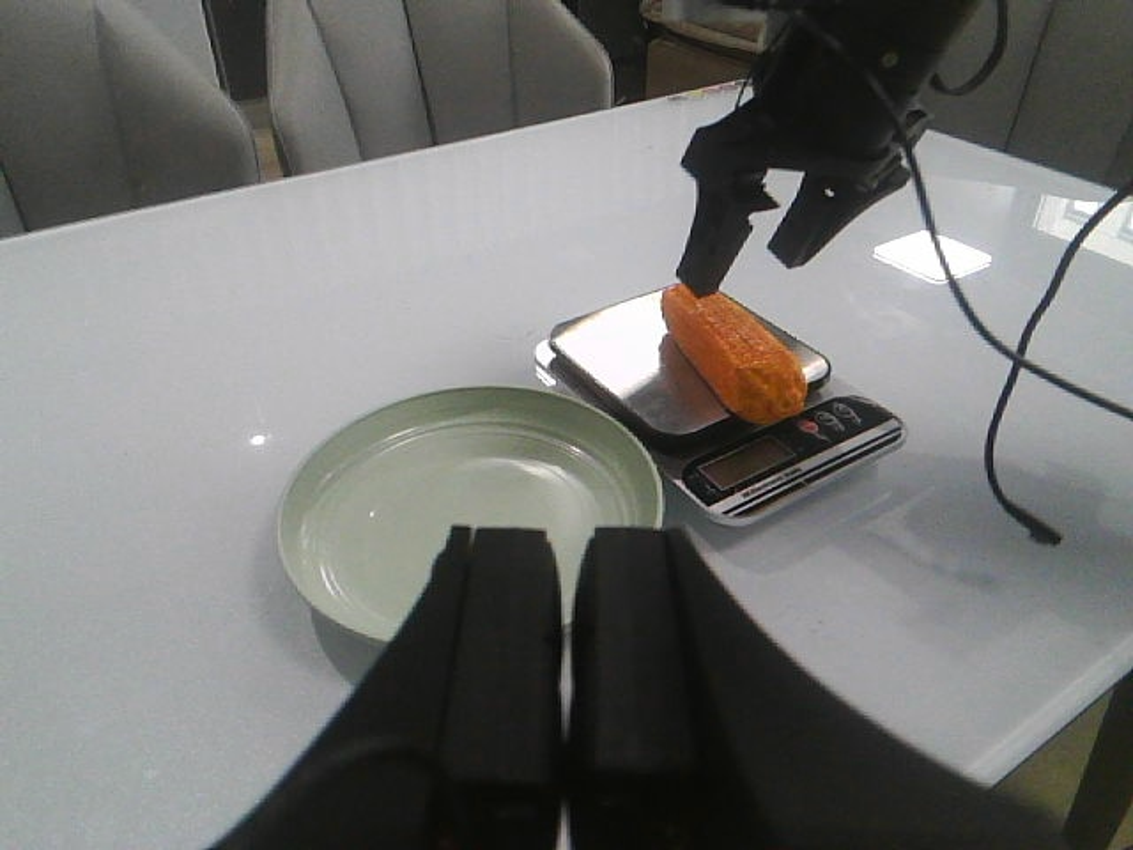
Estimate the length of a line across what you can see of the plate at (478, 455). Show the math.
True size ≈ 19.6 cm
Opposite edges: (279, 529), (661, 489)
Size in the image = √((661 − 279)² + (529 − 489)²) = 384 px
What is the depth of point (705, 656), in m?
0.08
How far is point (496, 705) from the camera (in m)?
0.08
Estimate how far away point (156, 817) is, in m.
0.34
